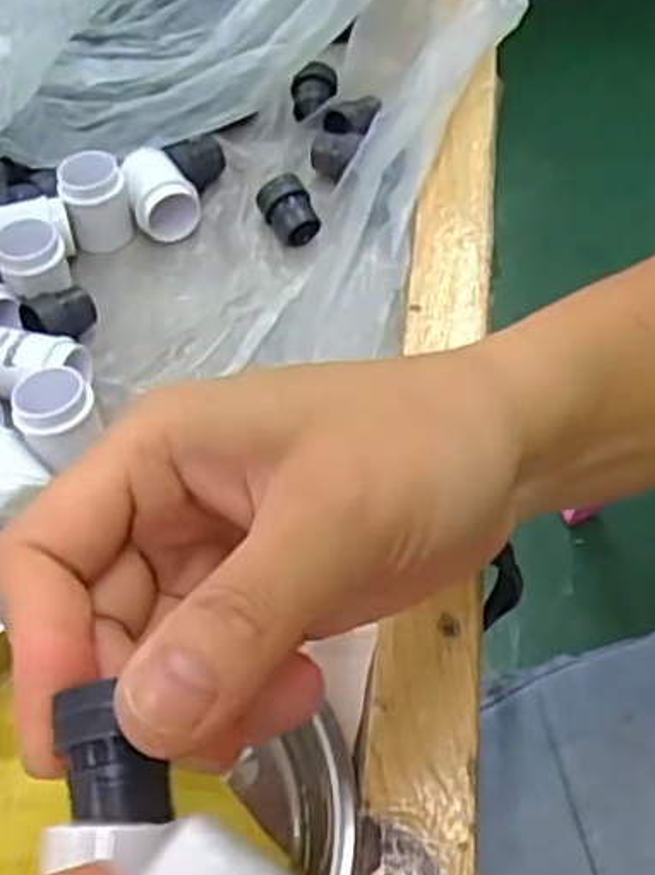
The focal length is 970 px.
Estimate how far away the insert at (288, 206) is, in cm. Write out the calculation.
Opposite edges: (268, 181), (309, 242)
True span ≈ 3.0 cm
Span in pixels = √((309 - 268)² + (242 - 181)²) = 73 px
Distance from the camera = focal length · true span / span in pixels = 970 · 3.0 / 73 = 39.9 cm
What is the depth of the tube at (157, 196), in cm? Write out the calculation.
Opposite edges: (149, 147), (173, 244)
True span ≈ 4.2 cm
Span in pixels = √((173 - 149)² + (244 - 147)²) = 100 px
Distance from the camera = focal length · true span / span in pixels = 970 · 4.2 / 100 = 40.7 cm
